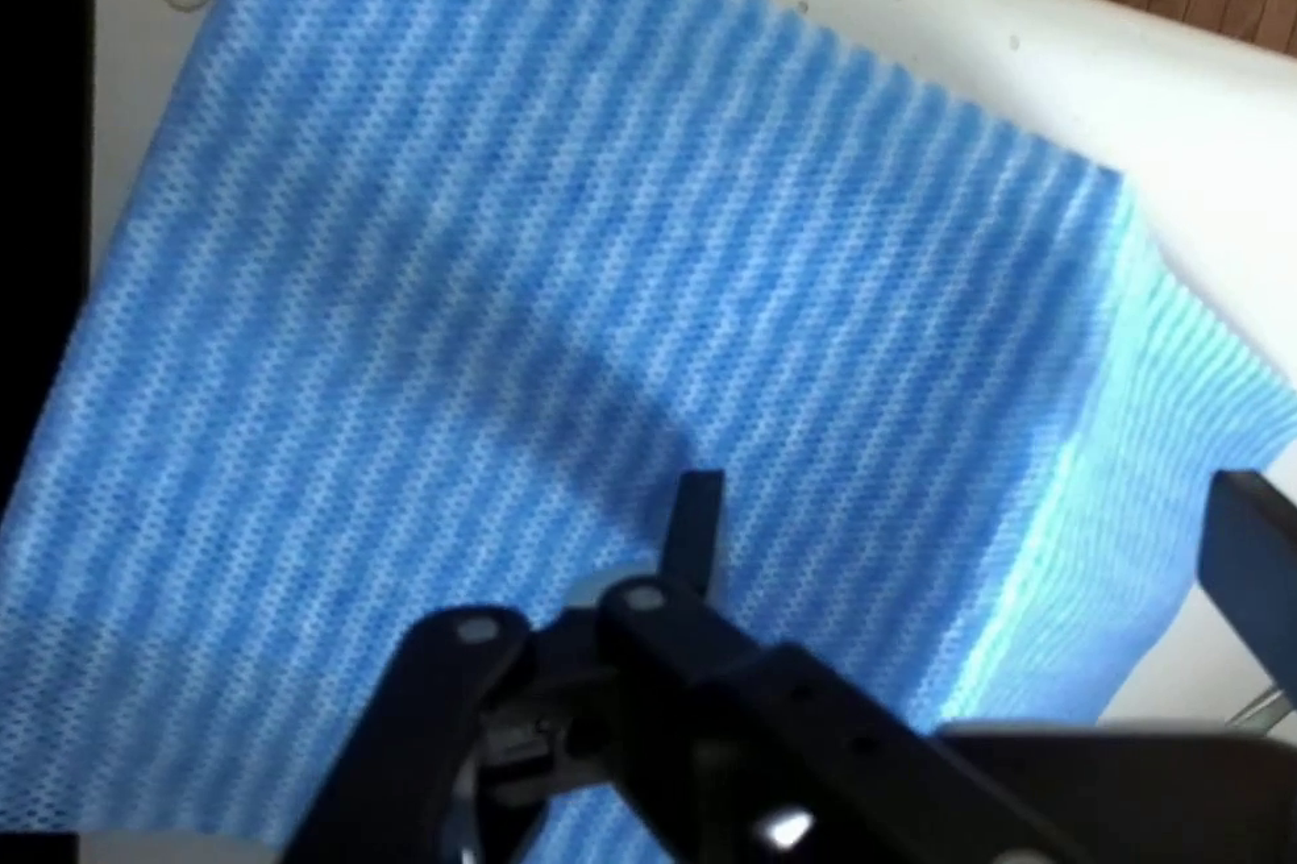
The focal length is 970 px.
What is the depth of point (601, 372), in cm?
15.1
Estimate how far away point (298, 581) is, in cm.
14.8
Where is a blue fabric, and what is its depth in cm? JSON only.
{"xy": [568, 240], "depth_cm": 14.6}
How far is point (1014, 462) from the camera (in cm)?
16.1
